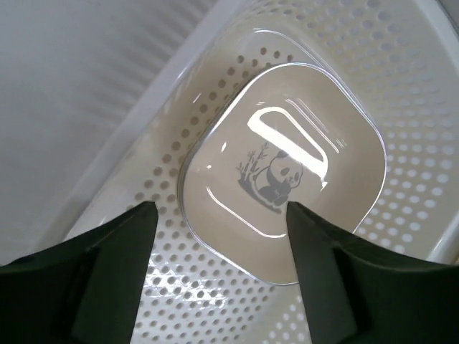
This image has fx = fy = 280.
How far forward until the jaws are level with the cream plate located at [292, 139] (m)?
Approximately 0.09 metres.
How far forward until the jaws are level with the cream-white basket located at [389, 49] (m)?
Approximately 0.11 metres.
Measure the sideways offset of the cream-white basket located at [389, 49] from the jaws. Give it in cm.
Probably 12 centimetres right.
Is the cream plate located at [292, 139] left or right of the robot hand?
Pretty sure it's right.
